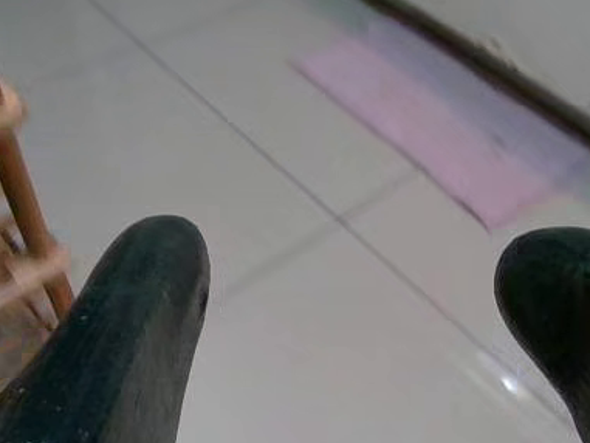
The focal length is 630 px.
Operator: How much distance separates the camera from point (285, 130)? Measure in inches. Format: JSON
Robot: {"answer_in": 38.1}
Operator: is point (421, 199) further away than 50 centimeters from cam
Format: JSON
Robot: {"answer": true}
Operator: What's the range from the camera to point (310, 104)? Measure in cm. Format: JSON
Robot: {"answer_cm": 100.8}
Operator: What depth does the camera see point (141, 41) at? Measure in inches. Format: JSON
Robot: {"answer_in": 41.3}
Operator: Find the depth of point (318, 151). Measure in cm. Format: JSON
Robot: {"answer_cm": 95.3}
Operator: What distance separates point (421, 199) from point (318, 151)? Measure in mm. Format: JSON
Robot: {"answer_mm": 173}
